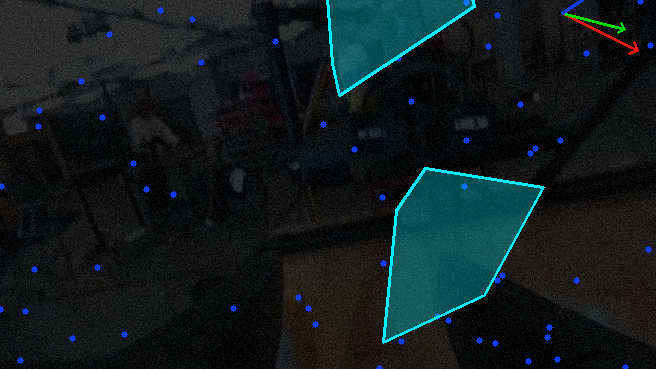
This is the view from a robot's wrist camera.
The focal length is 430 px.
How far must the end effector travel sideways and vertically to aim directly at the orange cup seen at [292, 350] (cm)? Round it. 4 centimetres left and 21 centimetres down should do it.
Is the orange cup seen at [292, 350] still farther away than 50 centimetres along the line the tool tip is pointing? no
